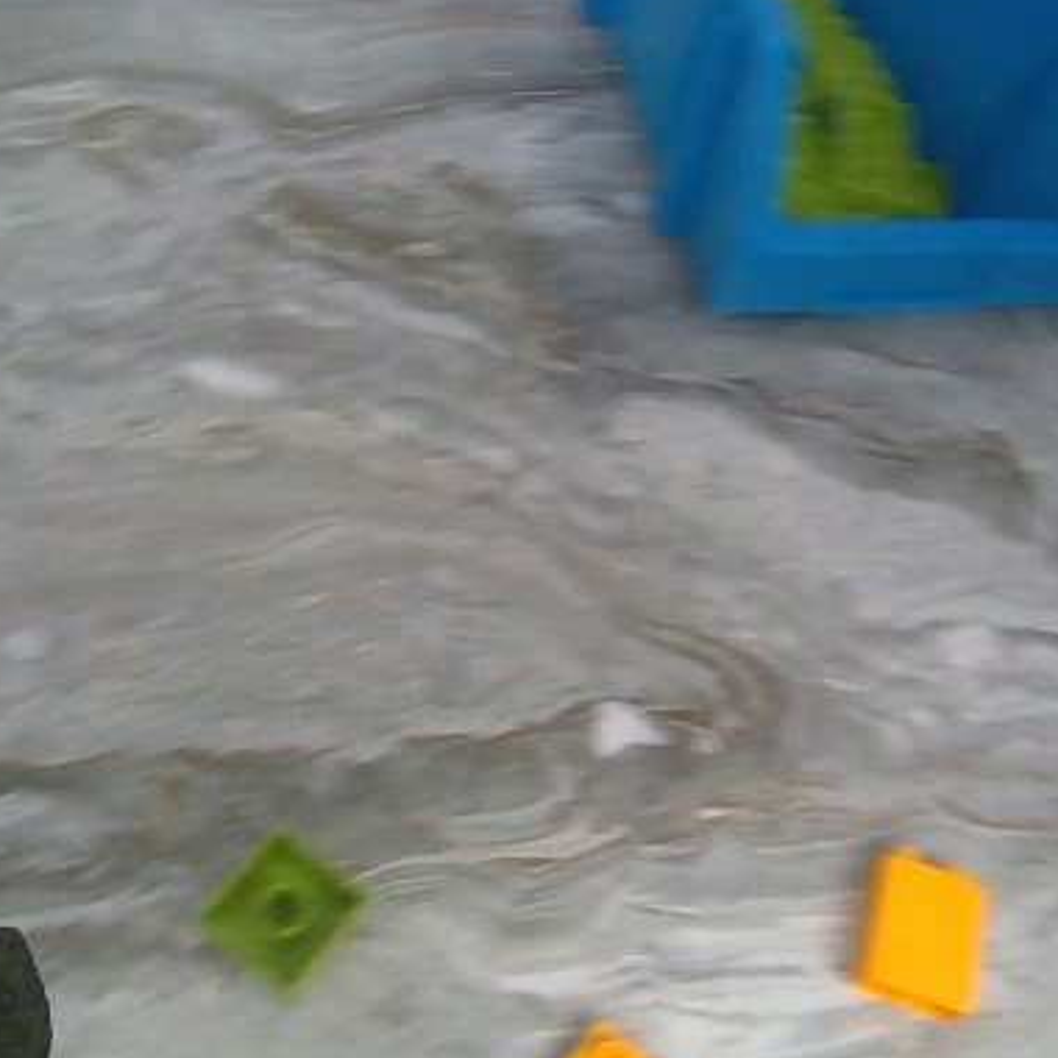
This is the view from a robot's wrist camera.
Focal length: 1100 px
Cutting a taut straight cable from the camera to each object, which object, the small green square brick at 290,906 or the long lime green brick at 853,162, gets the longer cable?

the long lime green brick

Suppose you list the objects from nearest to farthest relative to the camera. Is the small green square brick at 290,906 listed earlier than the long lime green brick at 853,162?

yes

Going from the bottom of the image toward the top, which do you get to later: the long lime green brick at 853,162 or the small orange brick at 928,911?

the long lime green brick

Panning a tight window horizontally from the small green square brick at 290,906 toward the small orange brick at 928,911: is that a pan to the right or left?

right

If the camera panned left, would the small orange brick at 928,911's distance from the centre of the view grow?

yes

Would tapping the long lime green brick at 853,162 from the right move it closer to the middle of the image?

yes

